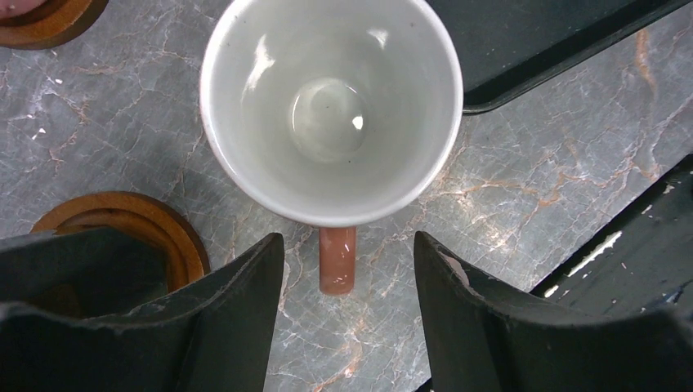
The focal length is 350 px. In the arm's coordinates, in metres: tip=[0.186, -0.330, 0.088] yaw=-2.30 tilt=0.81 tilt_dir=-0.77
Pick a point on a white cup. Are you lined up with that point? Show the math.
White cup: pixel (301, 57)
Where the gripper would land if lowered straight down: (347, 241)
Offset right in the picture: about -0.018 m
Offset up in the picture: about 0.074 m
Picture right, in the arm's axes = (cos(yaw), sin(yaw)) = (cos(-2.30), sin(-2.30)) = (-0.666, -0.746)
Picture up, in the arm's axes = (-sin(yaw), cos(yaw)) = (0.746, -0.666)
Move = offset right * picture right + offset up * picture up = -0.018 * (-0.666, -0.746) + 0.074 * (0.746, -0.666) = (0.067, -0.036) m
Target = tip + move = (0.186, -0.330) + (0.067, -0.036) = (0.253, -0.366) m
Length of the move = sqrt(0.067^2 + (-0.036)^2) = 0.076 m
Lined up (within 0.02 m)? 0.076 >= 0.02, so no
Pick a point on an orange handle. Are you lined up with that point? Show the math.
Orange handle: pixel (337, 238)
Where the gripper would land if lowered straight down: (347, 241)
Offset right in the picture: about -0.005 m
Offset up in the picture: about 0.002 m
Picture right, in the arm's axes = (cos(yaw), sin(yaw)) = (cos(-2.30), sin(-2.30)) = (-0.666, -0.746)
Picture up, in the arm's axes = (-sin(yaw), cos(yaw)) = (0.746, -0.666)
Move = offset right * picture right + offset up * picture up = -0.005 * (-0.666, -0.746) + 0.002 * (0.746, -0.666) = (0.005, 0.002) m
Target = tip + move = (0.186, -0.330) + (0.005, 0.002) = (0.191, -0.328) m
Length of the move = sqrt(0.005^2 + 0.002^2) = 0.005 m
Lined up (within 0.02 m)? 0.005 < 0.02, so yes
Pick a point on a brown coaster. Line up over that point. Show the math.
Brown coaster: pixel (128, 211)
Where the gripper would land if lowered straight down: (347, 241)
Offset right in the picture: about -0.129 m
Offset up in the picture: about 0.006 m
Picture right, in the arm's axes = (cos(yaw), sin(yaw)) = (cos(-2.30), sin(-2.30)) = (-0.666, -0.746)
Picture up, in the arm's axes = (-sin(yaw), cos(yaw)) = (0.746, -0.666)
Move = offset right * picture right + offset up * picture up = -0.129 * (-0.666, -0.746) + 0.006 * (0.746, -0.666) = (0.090, 0.092) m
Target = tip + move = (0.186, -0.330) + (0.090, 0.092) = (0.276, -0.238) m
Length of the move = sqrt(0.090^2 + 0.092^2) = 0.129 m
Lined up before moving (within 0.02 m)? 0.129 >= 0.02, so no
